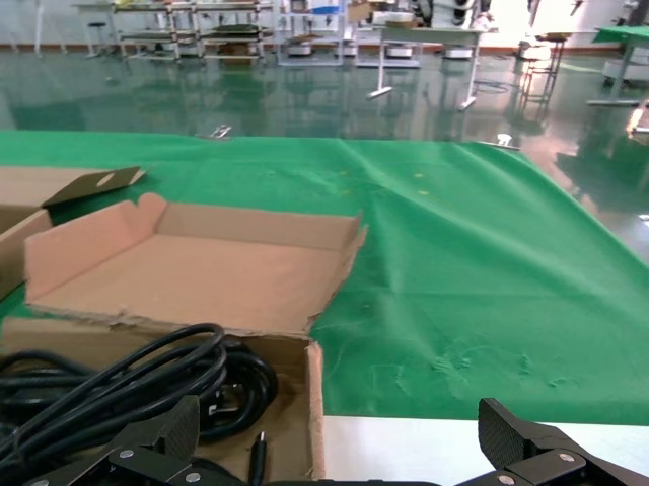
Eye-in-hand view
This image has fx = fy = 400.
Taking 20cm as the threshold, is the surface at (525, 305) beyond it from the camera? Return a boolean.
True

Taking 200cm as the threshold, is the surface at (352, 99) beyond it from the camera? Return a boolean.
True

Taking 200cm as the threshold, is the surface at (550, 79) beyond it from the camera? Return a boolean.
True

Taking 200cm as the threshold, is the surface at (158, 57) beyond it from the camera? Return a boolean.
True

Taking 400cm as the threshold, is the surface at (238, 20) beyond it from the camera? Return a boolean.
True

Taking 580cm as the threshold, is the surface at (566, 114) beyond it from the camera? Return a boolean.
False

